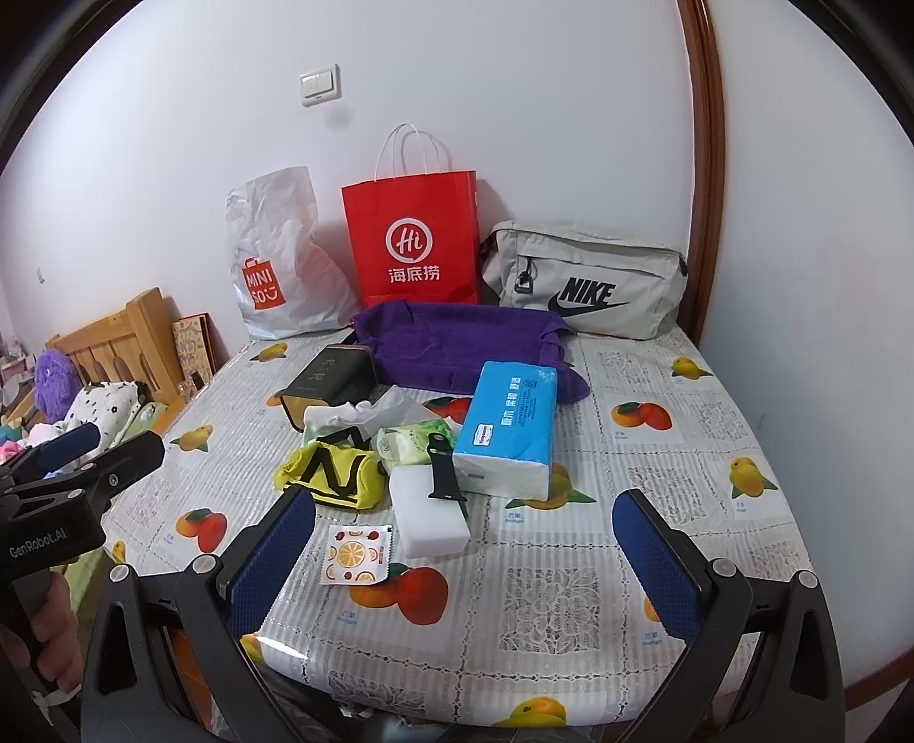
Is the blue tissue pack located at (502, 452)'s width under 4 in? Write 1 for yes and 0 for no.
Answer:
1
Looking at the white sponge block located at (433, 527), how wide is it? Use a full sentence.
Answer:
The true width of the white sponge block located at (433, 527) is 2.1 in.
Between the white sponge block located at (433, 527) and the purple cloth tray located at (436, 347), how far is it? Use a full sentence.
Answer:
As the crow flies, the purple cloth tray located at (436, 347) to the white sponge block located at (433, 527) is 14.1 in.
